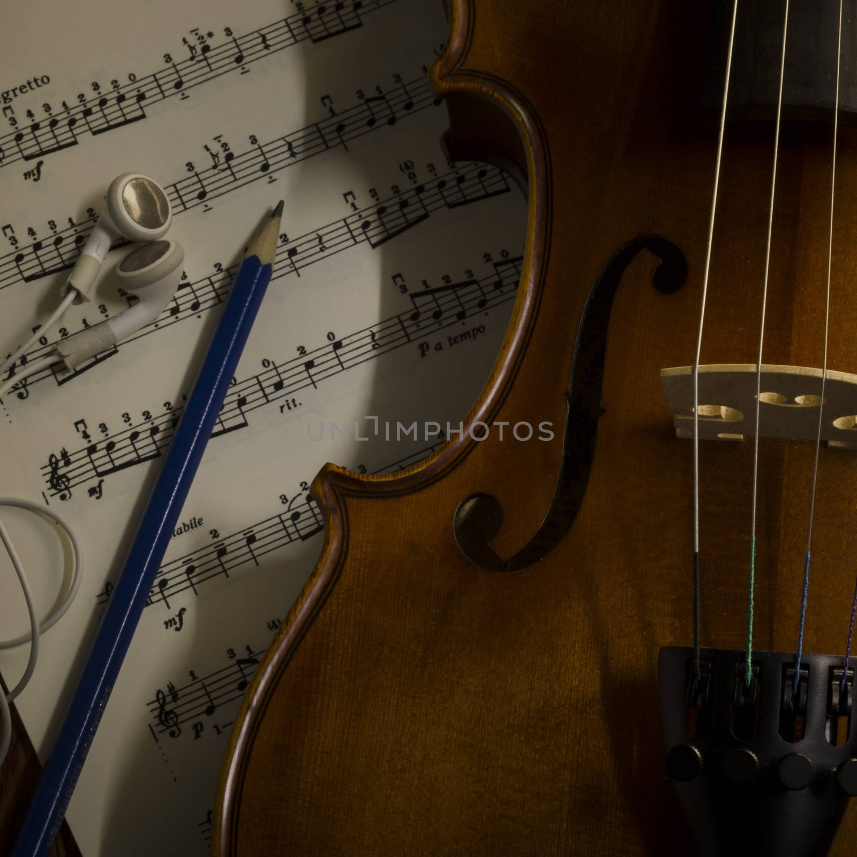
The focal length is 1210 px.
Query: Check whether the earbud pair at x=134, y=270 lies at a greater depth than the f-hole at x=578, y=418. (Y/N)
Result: Y
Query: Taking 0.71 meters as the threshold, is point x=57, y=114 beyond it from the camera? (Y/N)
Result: N
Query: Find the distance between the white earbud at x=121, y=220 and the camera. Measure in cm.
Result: 27.4
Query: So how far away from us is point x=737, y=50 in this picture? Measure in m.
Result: 0.241
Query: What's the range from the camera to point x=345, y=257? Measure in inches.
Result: 11.2
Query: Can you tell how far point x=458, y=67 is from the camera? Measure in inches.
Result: 9.9
